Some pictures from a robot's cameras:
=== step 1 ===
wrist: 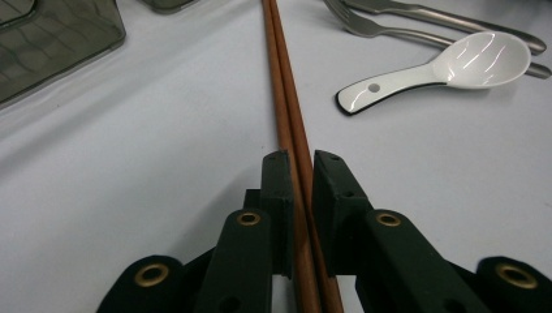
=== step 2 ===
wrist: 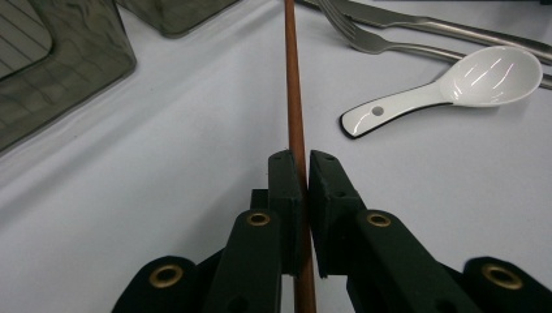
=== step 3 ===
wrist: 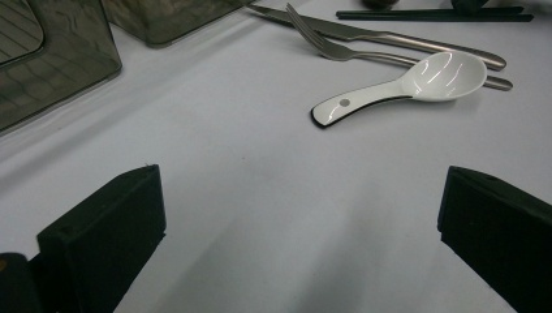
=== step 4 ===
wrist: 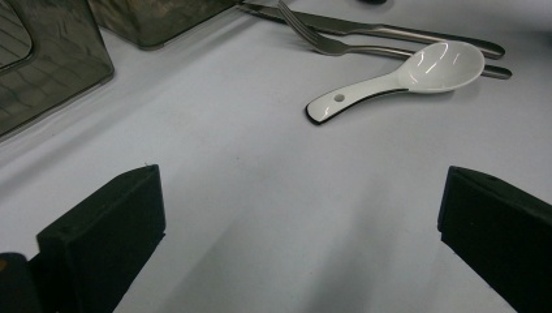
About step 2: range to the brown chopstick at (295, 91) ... 0.138 m
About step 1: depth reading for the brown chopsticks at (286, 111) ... 0.147 m
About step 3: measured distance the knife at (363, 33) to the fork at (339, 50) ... 0.037 m
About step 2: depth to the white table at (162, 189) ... 0.131 m
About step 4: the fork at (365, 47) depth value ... 0.219 m
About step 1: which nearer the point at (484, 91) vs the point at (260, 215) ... the point at (260, 215)
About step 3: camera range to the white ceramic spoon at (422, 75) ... 0.197 m
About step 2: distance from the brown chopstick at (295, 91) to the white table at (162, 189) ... 0.078 m
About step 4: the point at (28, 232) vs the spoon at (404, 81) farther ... the spoon at (404, 81)
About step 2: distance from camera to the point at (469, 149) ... 0.162 m
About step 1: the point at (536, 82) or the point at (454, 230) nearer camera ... the point at (454, 230)
